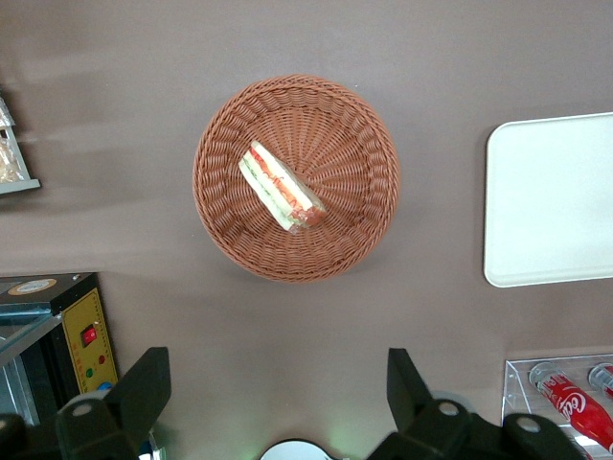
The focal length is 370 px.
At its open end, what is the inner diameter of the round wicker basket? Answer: 27.3 centimeters
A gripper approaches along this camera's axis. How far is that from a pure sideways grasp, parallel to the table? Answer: 76 deg
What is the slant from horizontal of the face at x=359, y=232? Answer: 53 deg
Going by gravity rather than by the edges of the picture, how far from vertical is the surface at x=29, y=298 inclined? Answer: 3 deg
